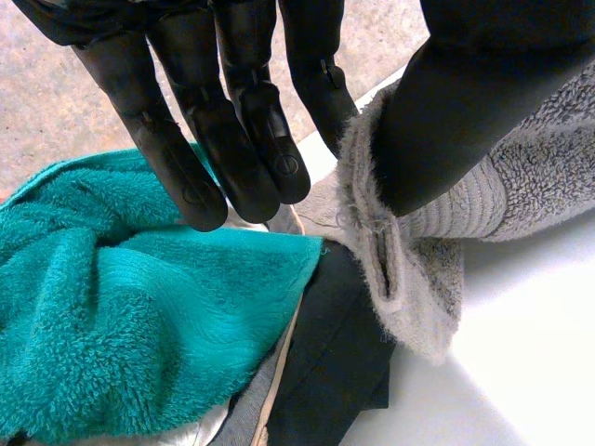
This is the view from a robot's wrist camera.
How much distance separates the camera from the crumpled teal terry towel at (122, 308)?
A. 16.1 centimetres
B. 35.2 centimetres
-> A.
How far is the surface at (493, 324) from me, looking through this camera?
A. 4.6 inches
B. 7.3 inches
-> B.
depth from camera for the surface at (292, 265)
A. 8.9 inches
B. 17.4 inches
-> A.
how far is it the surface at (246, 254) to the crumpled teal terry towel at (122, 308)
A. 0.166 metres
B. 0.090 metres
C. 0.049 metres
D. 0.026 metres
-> B.
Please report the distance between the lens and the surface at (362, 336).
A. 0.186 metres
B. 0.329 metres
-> A.
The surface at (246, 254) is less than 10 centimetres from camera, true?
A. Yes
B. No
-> B.
